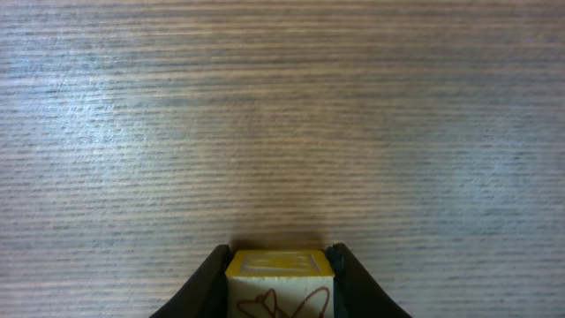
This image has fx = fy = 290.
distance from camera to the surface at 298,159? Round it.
About 0.10 metres

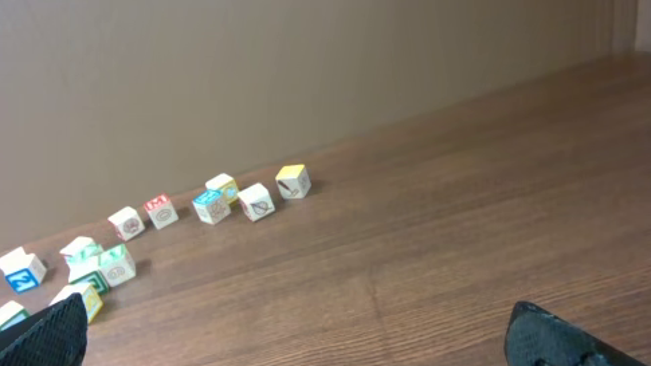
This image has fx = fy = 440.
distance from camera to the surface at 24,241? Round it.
About 0.64 metres

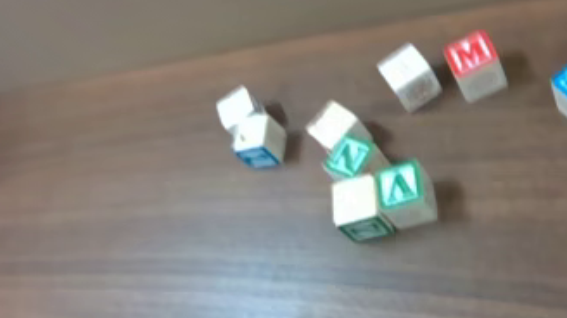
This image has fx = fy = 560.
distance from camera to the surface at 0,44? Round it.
About 0.69 metres

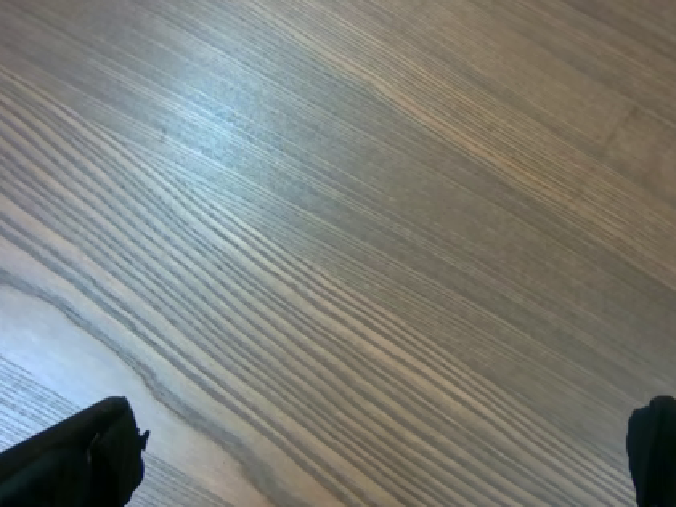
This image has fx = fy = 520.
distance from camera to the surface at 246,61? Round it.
About 0.36 metres

